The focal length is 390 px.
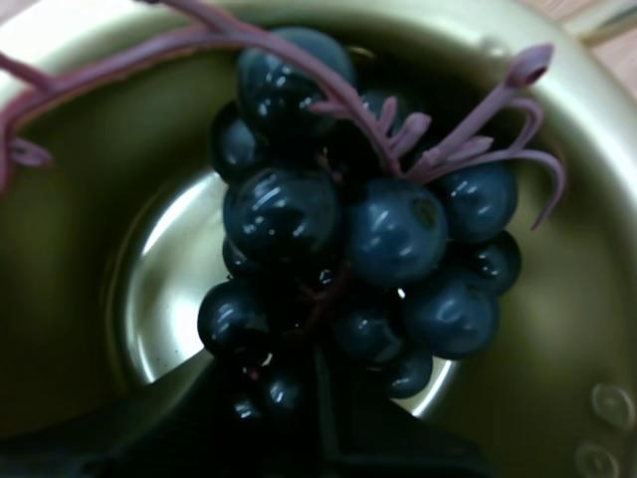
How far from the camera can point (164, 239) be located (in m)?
0.13

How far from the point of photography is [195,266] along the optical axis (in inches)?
5.30

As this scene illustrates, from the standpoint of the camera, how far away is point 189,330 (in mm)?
137

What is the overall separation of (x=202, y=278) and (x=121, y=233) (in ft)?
0.10

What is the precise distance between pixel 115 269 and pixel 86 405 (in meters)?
0.04

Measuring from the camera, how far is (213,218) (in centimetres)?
13.3

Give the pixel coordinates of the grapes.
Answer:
(358, 229)

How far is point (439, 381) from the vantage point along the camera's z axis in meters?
0.14

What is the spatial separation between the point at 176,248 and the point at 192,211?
0.046 feet

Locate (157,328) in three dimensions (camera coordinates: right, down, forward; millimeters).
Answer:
(-58, 30, 136)

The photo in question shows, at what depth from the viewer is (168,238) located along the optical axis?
5.22 inches

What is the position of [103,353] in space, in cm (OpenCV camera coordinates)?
(-7.4, 3.8, 13.1)

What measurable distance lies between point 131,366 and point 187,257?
0.04 m

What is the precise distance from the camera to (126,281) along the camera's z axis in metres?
0.13

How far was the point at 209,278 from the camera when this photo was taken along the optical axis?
0.446 ft
